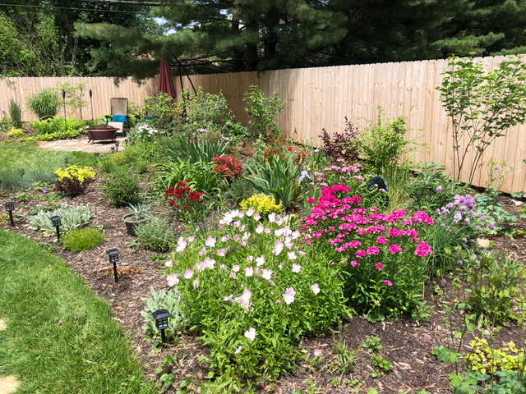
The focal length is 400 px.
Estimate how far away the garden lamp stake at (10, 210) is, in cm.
441.8
